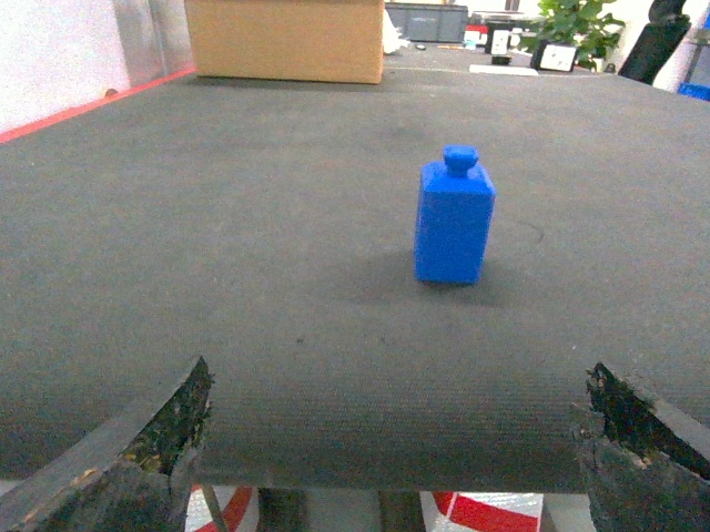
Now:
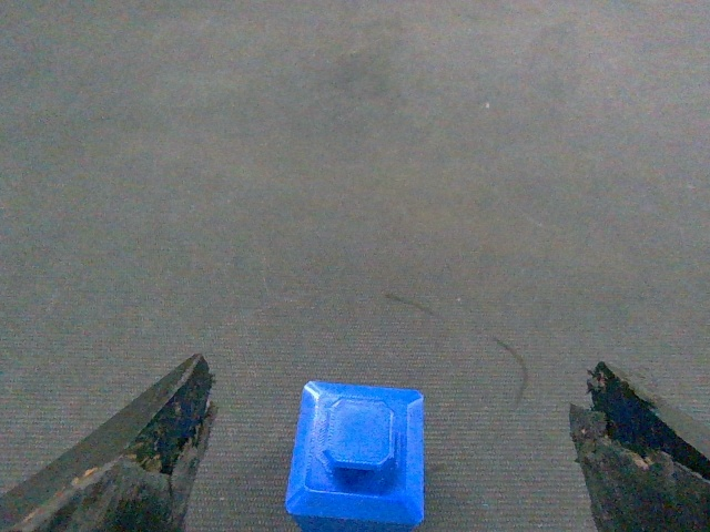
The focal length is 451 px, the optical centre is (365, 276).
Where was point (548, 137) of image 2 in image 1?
[539, 158]
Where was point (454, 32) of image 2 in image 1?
[465, 120]
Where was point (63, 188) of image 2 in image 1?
[223, 168]
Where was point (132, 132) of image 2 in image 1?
[260, 150]
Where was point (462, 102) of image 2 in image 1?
[477, 145]
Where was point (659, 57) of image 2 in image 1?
[609, 132]
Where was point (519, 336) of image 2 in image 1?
[535, 221]
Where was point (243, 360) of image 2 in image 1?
[361, 224]
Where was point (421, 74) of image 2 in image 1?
[446, 135]
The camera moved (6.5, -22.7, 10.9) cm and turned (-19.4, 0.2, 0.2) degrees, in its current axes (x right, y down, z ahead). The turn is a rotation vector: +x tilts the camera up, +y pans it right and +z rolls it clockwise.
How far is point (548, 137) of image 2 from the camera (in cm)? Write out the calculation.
Same point in image 1: (539, 158)
Lens distortion: small
Without the rotation = (539, 158) rotated by (19.4, -0.2, -0.2) degrees = (565, -29)
Shift in y = -29 - 137 = -166 px
Pixels from centre = -29 - 276 = -305 px
Depth = (focal length * move down - pixels from centre * move ahead) / shift = (451 * (-22.7) - (-305) * 10.9) / (-166) = (-10237.7 - (-3324.5)) / (-166) = -6913.2 / (-166) = 41.6 cm
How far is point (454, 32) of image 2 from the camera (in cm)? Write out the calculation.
Same point in image 1: (465, 120)
Lens distortion: small
Without the rotation = (465, 120) rotated by (19.4, -0.2, -0.2) degrees = (483, -83)
Shift in y = -83 - 32 = -115 px
Pixels from centre = -83 - 276 = -359 px
Depth = (focal length * move down - pixels from centre * move ahead) / shift = (451 * (-22.7) - (-359) * 10.9) / (-115) = (-10237.7 - (-3913.1)) / (-115) = -6324.6 / (-115) = 55.0 cm
